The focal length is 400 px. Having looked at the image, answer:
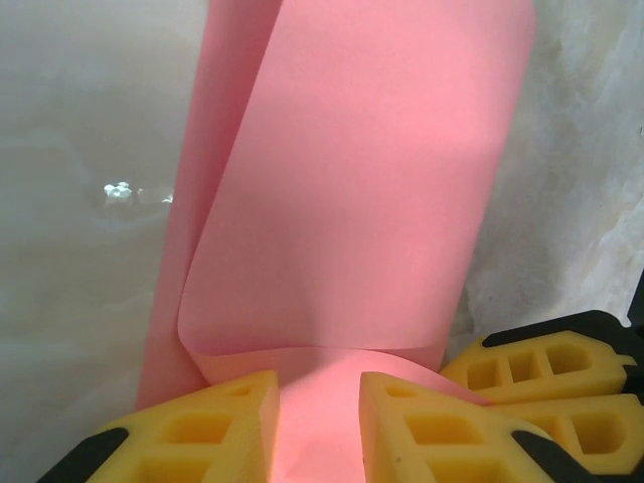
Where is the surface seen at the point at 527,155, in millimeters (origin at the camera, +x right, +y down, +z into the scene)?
(81, -34, 150)

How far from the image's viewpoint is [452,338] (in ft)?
0.463

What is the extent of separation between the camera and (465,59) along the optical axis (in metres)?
0.117

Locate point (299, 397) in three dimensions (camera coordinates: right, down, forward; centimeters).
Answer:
(-0.4, 3.9, 10.2)

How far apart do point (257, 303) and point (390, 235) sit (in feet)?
0.143

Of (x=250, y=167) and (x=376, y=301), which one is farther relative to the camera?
(x=376, y=301)

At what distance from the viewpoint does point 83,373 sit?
0.071 metres

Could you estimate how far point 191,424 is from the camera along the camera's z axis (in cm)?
7.1

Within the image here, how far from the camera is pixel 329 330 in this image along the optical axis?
0.342 feet

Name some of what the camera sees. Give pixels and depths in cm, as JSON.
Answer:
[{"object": "paper", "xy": [362, 201], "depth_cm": 10.3}]

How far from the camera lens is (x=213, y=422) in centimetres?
7.1

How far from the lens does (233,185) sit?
0.082 metres

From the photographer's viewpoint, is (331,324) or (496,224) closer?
(331,324)

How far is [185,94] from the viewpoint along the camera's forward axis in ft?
0.238

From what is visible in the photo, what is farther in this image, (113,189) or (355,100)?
(355,100)

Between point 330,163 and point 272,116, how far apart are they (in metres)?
0.019

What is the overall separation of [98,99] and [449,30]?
3.72 inches

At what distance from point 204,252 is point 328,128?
4.0 cm
